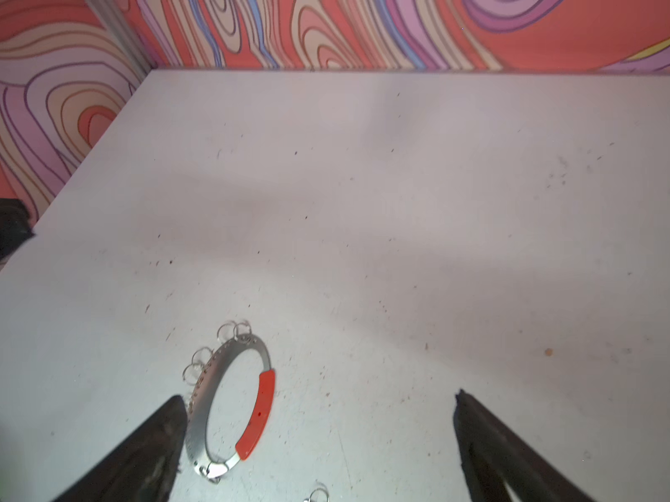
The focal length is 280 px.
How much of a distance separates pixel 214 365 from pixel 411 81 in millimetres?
502

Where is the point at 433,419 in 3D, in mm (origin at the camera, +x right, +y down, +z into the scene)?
(92, 150, 275)

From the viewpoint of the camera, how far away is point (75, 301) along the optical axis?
39.4 centimetres

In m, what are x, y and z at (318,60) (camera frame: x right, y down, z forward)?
(-0.035, -0.353, 0.556)

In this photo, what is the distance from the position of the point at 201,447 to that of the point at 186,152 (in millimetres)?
441

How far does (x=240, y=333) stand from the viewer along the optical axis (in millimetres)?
338

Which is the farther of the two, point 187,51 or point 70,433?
point 187,51

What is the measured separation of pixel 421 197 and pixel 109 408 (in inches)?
18.15

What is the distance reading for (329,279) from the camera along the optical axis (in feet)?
1.15

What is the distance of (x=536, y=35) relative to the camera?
1.433 feet

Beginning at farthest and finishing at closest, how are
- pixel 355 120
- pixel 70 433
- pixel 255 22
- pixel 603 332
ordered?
1. pixel 255 22
2. pixel 355 120
3. pixel 70 433
4. pixel 603 332

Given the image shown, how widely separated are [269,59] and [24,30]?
0.43m

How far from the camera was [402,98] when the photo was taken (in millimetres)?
467

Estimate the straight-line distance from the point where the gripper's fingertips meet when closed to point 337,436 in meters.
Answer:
0.22

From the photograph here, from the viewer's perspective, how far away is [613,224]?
332 mm

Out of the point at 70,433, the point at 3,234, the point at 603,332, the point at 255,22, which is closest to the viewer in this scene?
the point at 3,234

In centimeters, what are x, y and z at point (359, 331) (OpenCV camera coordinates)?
(2.6, 8.4, 31.9)

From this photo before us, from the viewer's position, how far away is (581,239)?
0.33m

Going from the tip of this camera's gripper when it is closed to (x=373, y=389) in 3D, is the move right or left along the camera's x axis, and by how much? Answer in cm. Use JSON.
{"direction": "right", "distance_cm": 4.6}

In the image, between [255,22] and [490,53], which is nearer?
[490,53]

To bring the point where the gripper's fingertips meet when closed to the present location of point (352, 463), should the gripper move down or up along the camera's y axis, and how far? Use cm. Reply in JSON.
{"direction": "down", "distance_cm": 13.8}

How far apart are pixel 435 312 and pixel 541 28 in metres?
0.42

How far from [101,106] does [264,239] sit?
0.57 m

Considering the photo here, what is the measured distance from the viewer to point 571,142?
0.39 metres

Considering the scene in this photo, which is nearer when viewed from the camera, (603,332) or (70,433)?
(603,332)

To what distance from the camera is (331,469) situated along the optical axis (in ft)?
0.88

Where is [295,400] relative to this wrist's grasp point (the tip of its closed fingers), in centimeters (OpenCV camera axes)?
(-3.6, 9.9, 20.4)
